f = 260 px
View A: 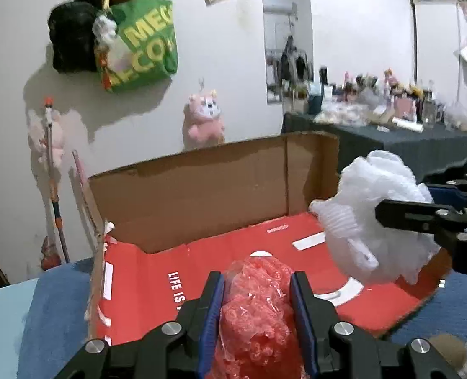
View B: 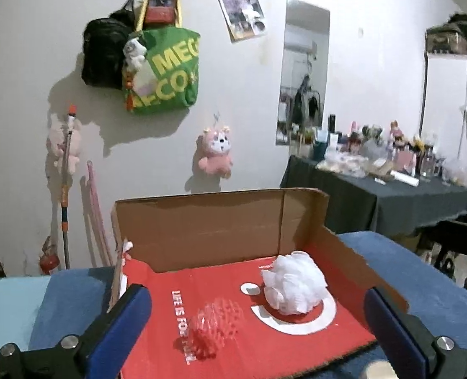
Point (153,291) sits 0.370 metres from the camera.
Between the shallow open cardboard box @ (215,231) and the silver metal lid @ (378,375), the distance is 0.330 metres.
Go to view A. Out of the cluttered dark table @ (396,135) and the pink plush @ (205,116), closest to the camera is the cluttered dark table.
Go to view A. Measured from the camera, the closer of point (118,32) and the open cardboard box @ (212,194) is the open cardboard box @ (212,194).
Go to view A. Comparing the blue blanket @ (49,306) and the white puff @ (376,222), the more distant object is the blue blanket.
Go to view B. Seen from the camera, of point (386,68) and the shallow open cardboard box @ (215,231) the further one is point (386,68).
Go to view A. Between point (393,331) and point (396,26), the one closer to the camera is point (393,331).
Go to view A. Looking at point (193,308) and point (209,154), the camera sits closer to point (193,308).
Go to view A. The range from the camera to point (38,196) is 1.013 metres.
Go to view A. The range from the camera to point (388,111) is 0.958 metres.
